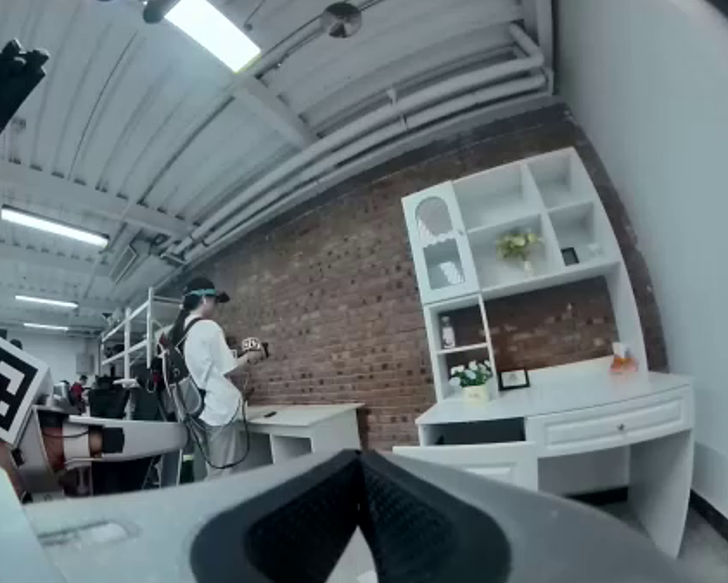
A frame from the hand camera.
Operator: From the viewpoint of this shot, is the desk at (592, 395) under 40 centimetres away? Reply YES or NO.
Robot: NO.
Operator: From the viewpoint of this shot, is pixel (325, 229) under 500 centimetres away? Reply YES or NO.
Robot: YES.
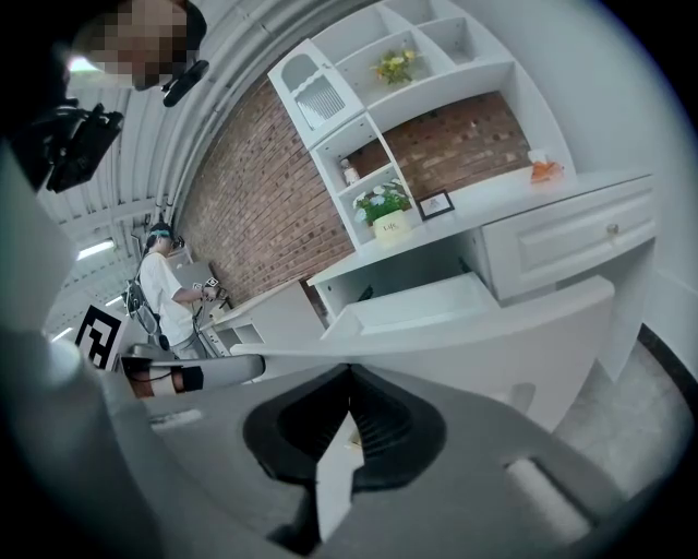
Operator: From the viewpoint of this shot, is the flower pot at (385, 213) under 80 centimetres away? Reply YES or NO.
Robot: YES.
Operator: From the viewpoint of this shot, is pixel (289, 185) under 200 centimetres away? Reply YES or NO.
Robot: YES.
